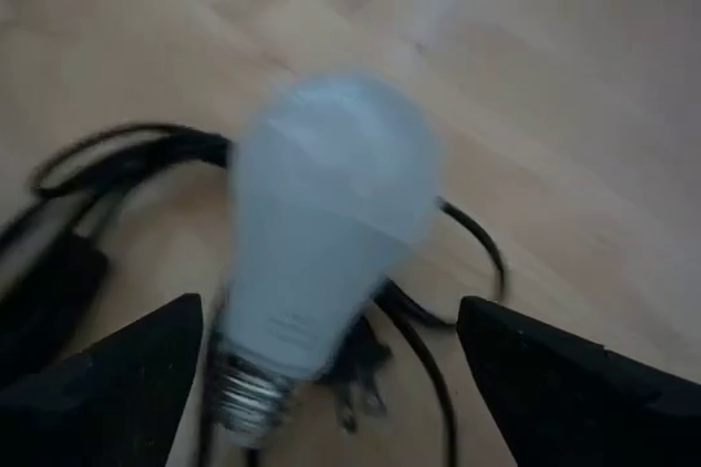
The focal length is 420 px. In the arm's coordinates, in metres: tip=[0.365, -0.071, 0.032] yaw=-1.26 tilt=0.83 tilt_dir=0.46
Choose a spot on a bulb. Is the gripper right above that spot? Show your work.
Bulb: pixel (334, 167)
Where the gripper would land: (333, 311)
Gap right in the image: about 0.003 m
Gap up in the image: about 0.029 m
Image right, in the arm's axes = (cos(yaw), sin(yaw)) = (cos(-1.26), sin(-1.26)) = (0.306, -0.952)
Image up, in the arm's axes = (-sin(yaw), cos(yaw)) = (0.952, 0.306)
Move = gap right * image right + gap up * image up = 0.003 * (0.306, -0.952) + 0.029 * (0.952, 0.306) = (0.029, 0.006) m
New position = tip + move = (0.365, -0.071) + (0.029, 0.006) = (0.394, -0.065) m
Length of the move = sqrt(0.029^2 + 0.006^2) = 0.030 m
Lined up (within 0.02 m)? 0.030 >= 0.02, so no
